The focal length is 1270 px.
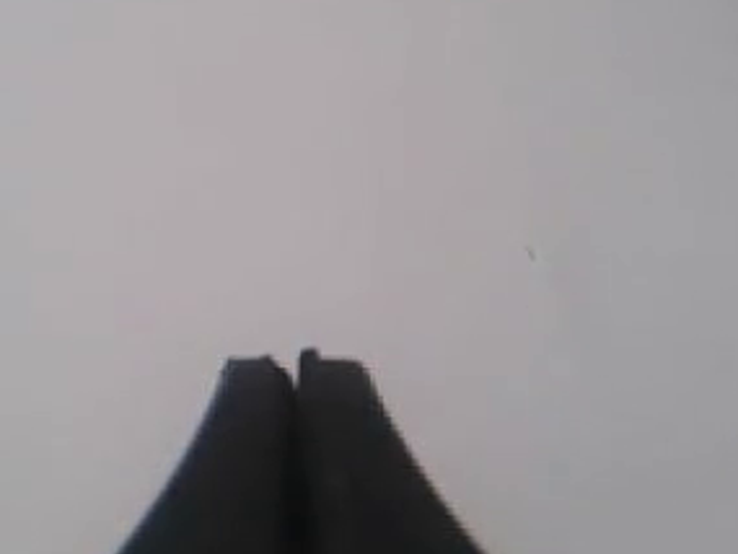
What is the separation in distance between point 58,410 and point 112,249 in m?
0.069

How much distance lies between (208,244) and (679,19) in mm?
292

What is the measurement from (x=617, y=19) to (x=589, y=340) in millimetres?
230

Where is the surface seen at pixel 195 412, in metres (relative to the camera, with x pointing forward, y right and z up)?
(0.346, -0.047, -0.036)

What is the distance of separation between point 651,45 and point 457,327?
231 mm

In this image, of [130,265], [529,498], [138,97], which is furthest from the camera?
[138,97]

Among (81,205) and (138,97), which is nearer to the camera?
(81,205)

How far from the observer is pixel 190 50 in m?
0.493

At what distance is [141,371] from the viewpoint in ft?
1.162

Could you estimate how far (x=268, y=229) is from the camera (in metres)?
0.415

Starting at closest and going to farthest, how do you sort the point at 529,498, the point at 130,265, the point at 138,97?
the point at 529,498 → the point at 130,265 → the point at 138,97

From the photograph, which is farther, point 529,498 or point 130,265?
point 130,265

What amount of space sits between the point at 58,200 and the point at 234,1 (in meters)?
0.162

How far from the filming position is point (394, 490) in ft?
0.307

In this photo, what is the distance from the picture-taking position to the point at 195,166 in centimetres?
43.4

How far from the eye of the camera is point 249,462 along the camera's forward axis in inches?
3.79

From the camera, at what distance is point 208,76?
0.481m

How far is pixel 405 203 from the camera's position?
1.450 feet

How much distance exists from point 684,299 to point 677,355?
0.031 meters

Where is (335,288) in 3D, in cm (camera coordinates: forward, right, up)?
(39.9, -1.0, -0.4)

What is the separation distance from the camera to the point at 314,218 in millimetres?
425

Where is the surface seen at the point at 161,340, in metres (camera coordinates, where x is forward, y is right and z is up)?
(0.365, -0.059, -0.018)
